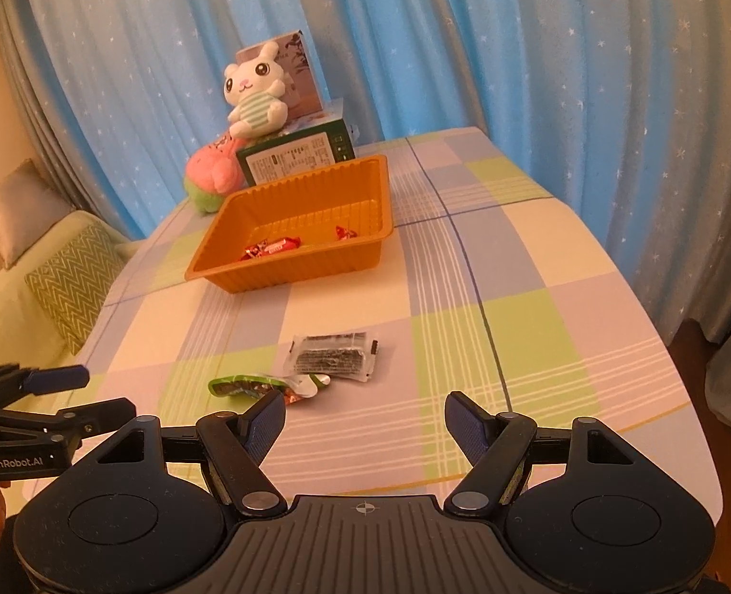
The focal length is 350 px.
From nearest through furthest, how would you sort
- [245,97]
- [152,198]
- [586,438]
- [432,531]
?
[432,531]
[586,438]
[245,97]
[152,198]

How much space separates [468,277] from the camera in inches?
15.10

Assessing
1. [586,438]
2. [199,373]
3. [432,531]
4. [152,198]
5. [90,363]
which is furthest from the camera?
[152,198]

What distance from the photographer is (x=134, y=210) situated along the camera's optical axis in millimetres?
1288

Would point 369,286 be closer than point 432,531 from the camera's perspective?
No

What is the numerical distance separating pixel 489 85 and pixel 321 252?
2.140ft

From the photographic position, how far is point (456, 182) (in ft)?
1.795

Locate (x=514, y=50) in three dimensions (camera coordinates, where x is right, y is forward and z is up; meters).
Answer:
(0.351, 0.646, 0.587)

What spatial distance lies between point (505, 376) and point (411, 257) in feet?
0.651

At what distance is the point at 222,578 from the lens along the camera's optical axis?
0.035 metres

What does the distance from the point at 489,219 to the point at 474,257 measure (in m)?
0.085

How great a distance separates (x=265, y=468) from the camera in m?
0.272

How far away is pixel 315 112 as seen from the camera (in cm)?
66.1

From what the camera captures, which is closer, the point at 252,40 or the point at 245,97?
the point at 245,97

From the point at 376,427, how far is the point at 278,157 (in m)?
0.497

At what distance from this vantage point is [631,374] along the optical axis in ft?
0.790

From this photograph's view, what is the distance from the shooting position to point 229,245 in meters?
0.514

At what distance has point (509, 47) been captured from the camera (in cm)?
64.0

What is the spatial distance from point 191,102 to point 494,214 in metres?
0.925

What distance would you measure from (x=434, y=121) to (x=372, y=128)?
6.86 inches

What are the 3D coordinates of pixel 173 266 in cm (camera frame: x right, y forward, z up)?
(-34.9, 58.7, 5.8)

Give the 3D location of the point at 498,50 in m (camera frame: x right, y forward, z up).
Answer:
(0.308, 0.647, 0.577)

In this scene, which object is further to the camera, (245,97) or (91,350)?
(245,97)
